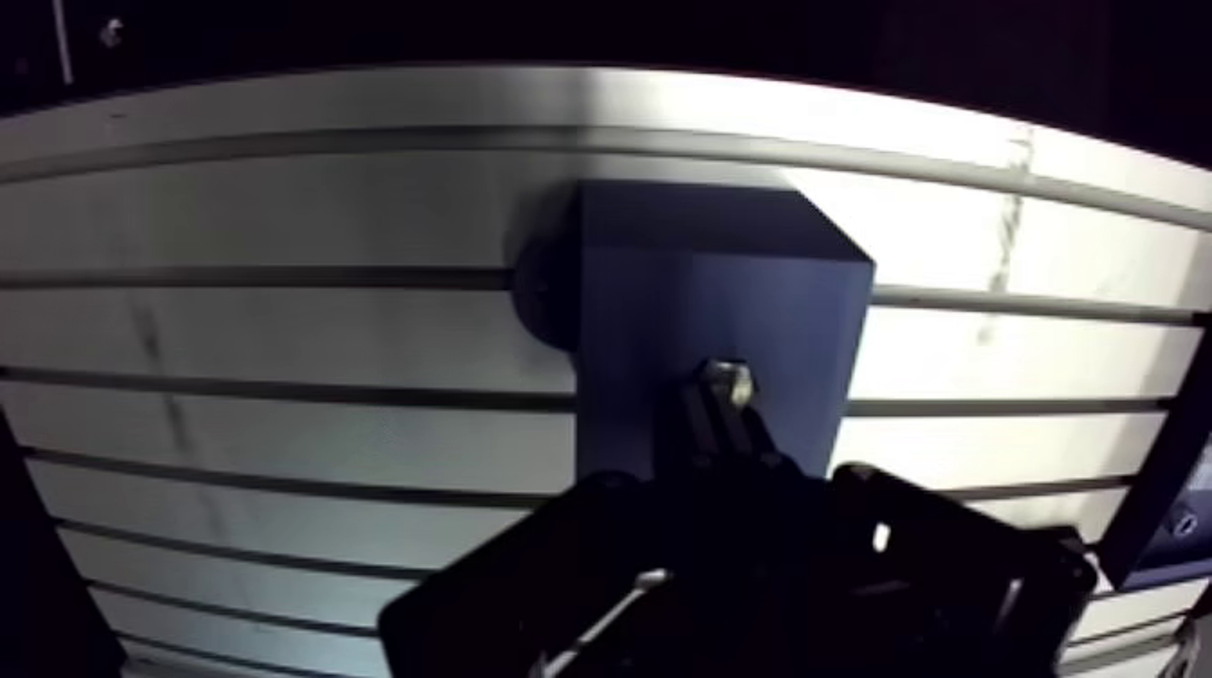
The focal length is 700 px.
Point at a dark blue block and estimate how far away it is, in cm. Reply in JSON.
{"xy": [725, 276], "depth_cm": 16.5}
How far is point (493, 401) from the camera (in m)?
0.268
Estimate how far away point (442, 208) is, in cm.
22.9
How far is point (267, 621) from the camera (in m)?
0.335
